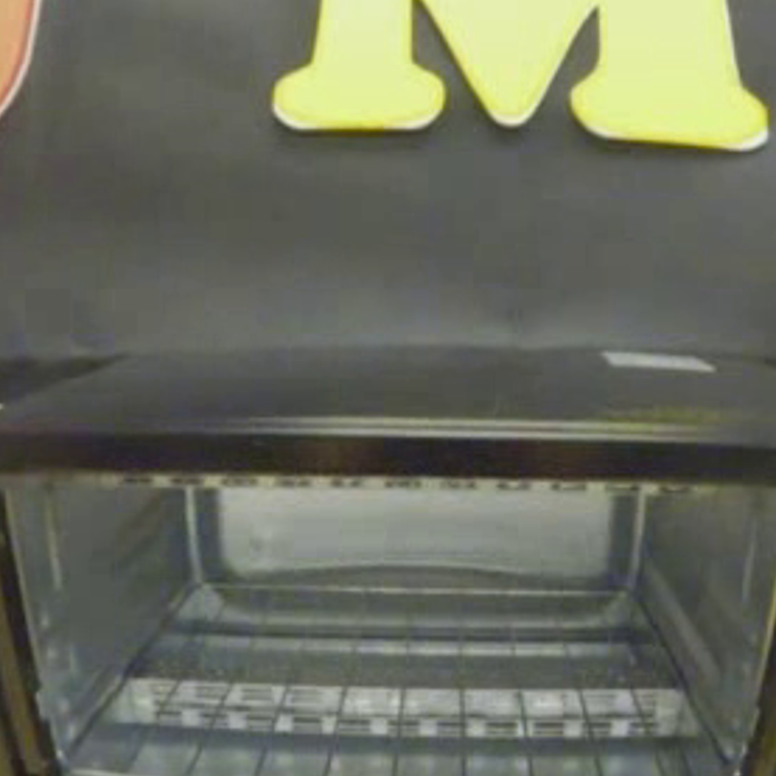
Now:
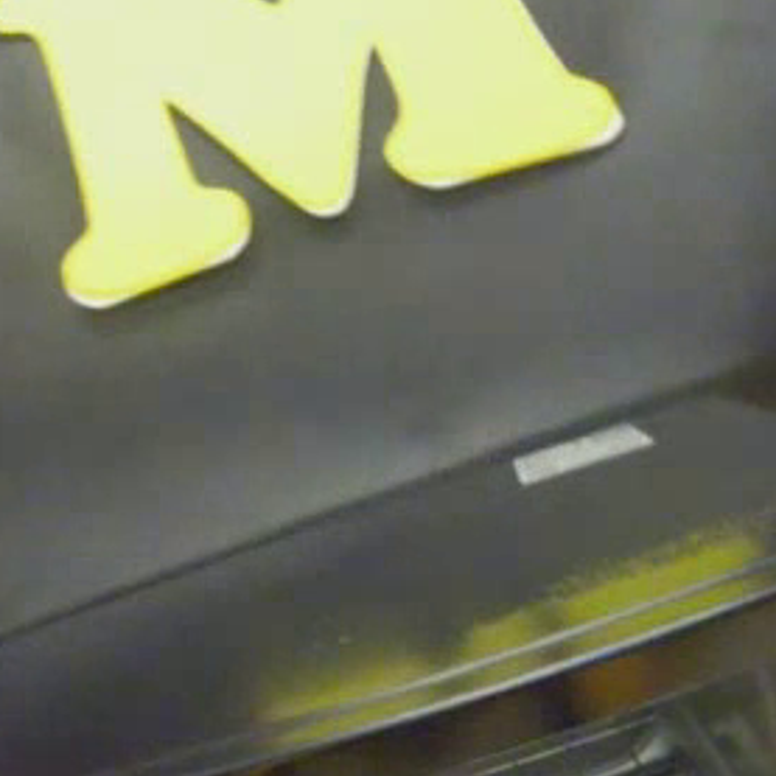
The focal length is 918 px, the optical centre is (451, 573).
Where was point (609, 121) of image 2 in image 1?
[756, 134]
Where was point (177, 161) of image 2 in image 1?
[403, 37]
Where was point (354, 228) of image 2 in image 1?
[521, 141]
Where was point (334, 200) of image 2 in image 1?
[516, 114]
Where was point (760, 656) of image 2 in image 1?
[763, 484]
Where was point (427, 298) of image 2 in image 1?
[555, 216]
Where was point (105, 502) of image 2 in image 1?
[224, 289]
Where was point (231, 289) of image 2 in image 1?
[404, 152]
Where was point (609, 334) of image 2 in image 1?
[685, 296]
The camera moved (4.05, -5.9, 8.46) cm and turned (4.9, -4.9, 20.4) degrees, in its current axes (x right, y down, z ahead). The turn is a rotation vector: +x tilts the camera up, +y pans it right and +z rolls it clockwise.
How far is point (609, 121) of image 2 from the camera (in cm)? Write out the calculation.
In image 1: (756, 134)
Lens distortion: too large to triangulate
Depth ≈ 47.2 cm
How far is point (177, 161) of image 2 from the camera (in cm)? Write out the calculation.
In image 1: (403, 37)
Lens distortion: too large to triangulate
Depth ≈ 45.6 cm
